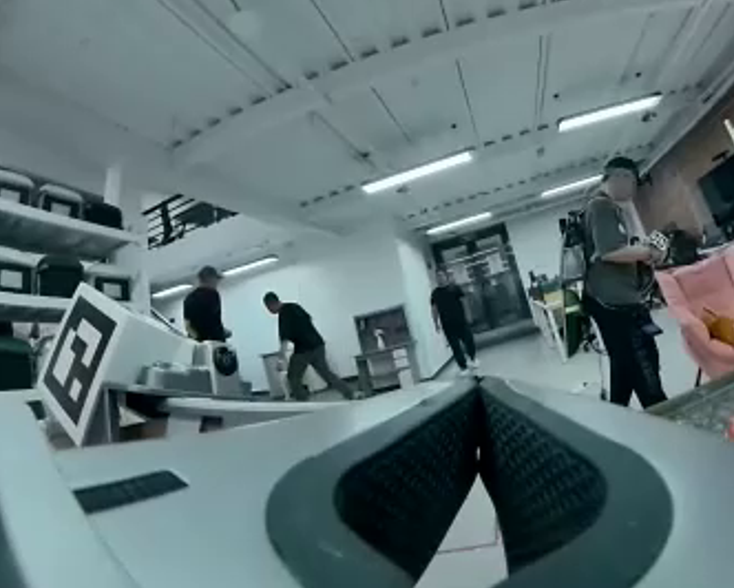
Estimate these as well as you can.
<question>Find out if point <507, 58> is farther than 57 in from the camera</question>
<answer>yes</answer>
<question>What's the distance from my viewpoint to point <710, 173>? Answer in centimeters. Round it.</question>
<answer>251 cm</answer>
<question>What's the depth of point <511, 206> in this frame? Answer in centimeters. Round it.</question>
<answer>473 cm</answer>
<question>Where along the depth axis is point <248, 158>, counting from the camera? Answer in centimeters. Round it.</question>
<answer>337 cm</answer>
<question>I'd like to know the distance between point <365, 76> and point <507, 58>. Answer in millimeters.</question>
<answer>1262 mm</answer>
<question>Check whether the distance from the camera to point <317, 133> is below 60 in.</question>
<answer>no</answer>
